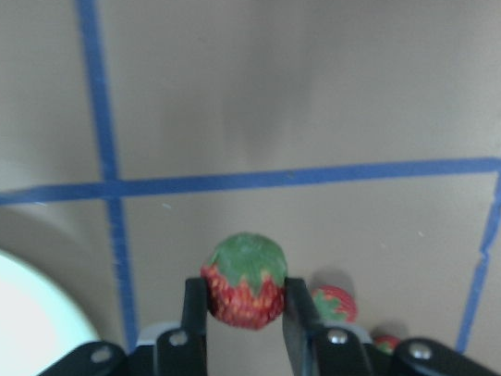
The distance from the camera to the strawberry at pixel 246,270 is 14.5 cm.
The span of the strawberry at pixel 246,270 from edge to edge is 3.0 cm.
